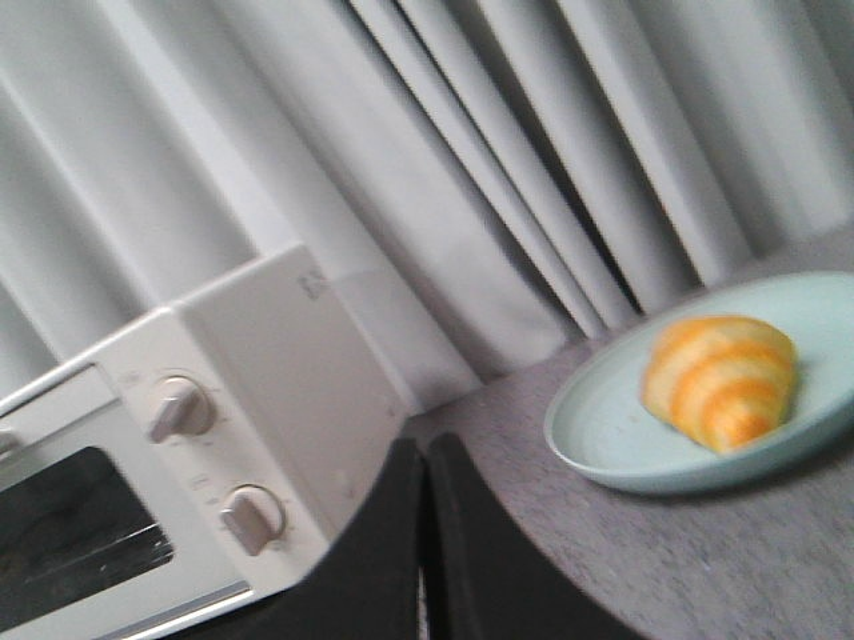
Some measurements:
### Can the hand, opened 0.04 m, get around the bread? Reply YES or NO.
NO

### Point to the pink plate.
pink plate not found

